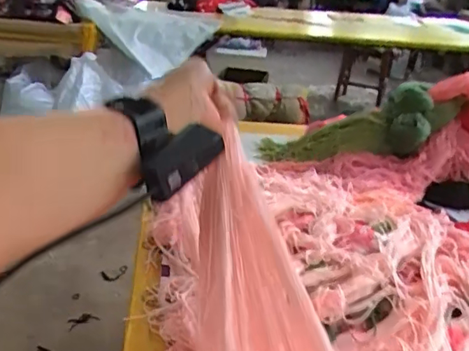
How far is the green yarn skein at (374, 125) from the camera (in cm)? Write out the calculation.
Edges: (258, 148), (465, 100)
Real span ≈ 38.5 cm
Apparent span = √((465 - 258)² + (148 - 100)²) = 212 px
Focal length ≈ 510 px
Depth = focal length × real span / apparent span = 510 × 38.5 / 212 = 92.6 cm
